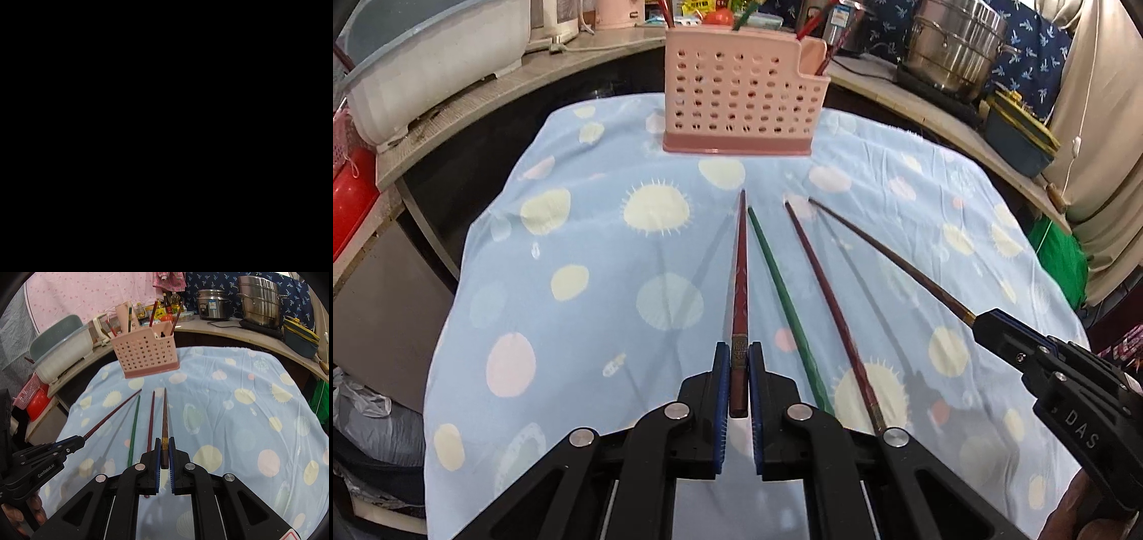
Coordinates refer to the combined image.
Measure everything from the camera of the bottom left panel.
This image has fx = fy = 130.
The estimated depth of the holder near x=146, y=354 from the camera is 34 centimeters.
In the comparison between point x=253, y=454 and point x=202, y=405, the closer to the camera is point x=253, y=454.
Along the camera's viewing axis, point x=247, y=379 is 26 centimeters out.
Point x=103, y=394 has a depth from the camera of 36 centimeters.
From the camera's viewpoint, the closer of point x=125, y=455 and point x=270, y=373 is point x=125, y=455.
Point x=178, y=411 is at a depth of 26 centimeters.
